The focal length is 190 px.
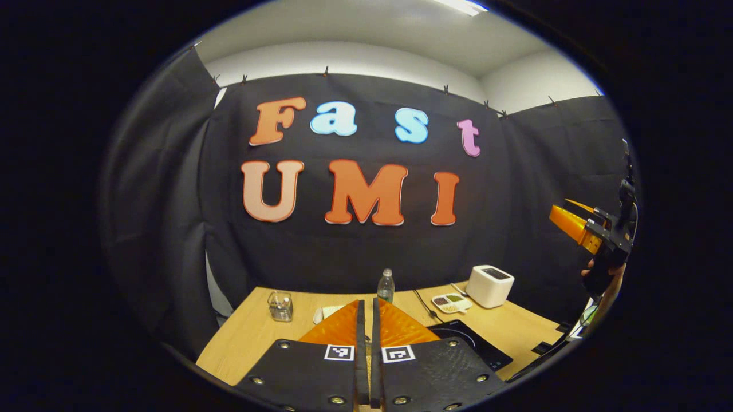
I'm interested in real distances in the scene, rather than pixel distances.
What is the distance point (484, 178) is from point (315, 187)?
0.728 m

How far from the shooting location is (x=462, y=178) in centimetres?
69.3

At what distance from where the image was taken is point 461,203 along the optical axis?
0.701 m

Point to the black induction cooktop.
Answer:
(474, 340)

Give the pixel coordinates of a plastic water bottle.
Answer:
(385, 285)

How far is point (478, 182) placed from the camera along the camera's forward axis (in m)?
0.702

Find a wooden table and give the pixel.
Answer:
(247, 337)

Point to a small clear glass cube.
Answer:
[280, 305]

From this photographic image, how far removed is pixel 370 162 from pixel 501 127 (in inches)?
31.16

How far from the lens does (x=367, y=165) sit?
631mm

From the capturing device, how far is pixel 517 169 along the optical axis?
68.9cm

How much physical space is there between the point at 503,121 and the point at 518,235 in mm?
715

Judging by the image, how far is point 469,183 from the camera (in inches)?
27.43

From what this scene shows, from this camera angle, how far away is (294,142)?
587 millimetres

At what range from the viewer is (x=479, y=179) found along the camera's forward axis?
702 millimetres

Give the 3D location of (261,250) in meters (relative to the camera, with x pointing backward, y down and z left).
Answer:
(-0.616, 0.186, 0.409)

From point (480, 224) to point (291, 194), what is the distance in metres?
0.793

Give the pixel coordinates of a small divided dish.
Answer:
(452,301)

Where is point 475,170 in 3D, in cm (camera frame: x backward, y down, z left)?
(-69.7, -19.3, -48.4)

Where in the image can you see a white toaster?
(489, 285)
